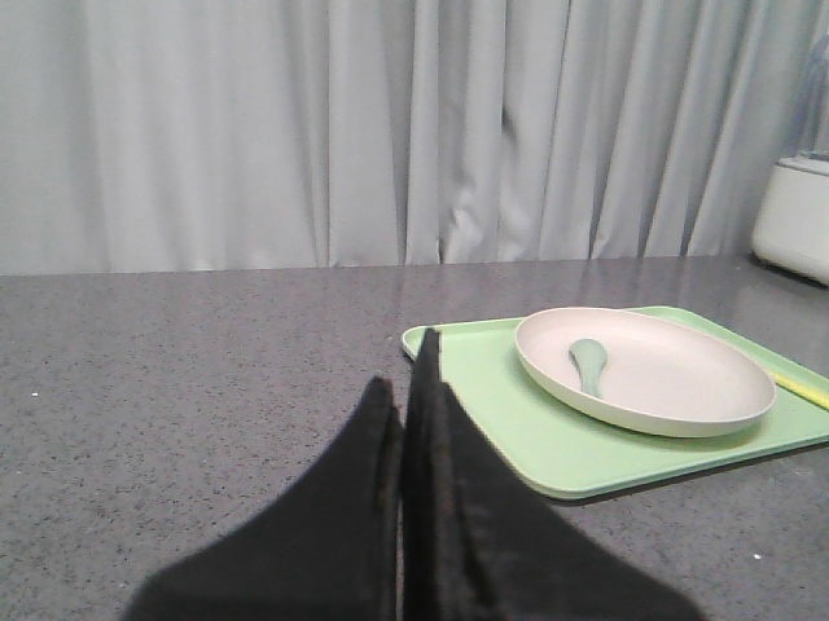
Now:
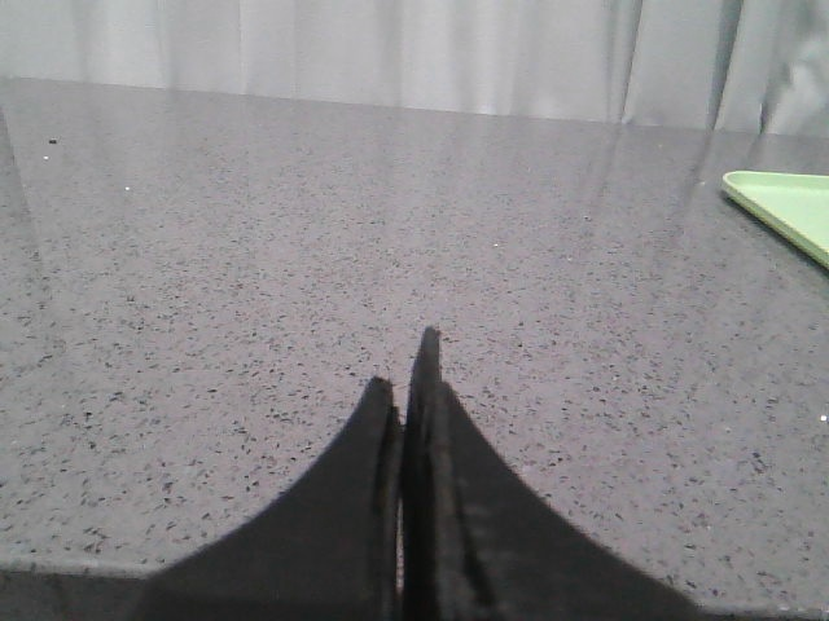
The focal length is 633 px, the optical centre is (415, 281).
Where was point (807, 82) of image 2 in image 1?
[467, 222]
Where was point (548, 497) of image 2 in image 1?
out of view
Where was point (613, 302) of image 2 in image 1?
hidden
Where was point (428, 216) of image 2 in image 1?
[135, 434]
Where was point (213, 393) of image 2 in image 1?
out of view
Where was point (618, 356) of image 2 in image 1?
hidden
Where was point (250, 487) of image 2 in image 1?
out of view
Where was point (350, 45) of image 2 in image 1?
[45, 219]
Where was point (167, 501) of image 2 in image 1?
out of view
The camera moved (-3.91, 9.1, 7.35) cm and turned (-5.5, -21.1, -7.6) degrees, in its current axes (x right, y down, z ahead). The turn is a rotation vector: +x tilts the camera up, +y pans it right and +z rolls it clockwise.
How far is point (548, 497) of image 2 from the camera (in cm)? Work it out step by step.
Same point in image 1: out of view, so can't triangulate
Depth ≈ 20.8 cm
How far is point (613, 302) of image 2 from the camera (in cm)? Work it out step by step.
Same point in image 1: hidden, so can't triangulate
Depth ≈ 33.7 cm
